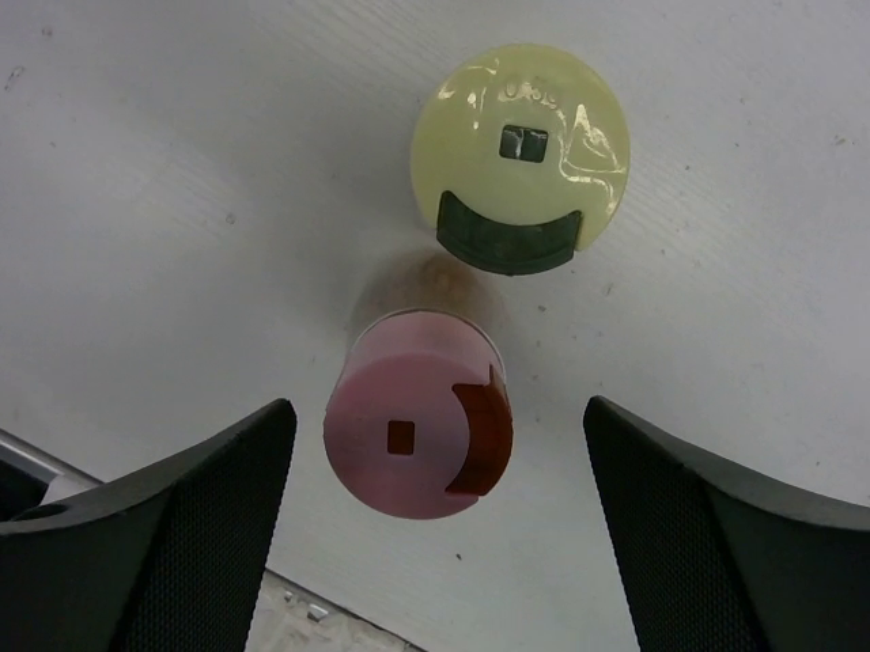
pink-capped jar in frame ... yes
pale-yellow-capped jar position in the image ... (524, 155)
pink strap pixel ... no pink strap in this image
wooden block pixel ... can't see any wooden block
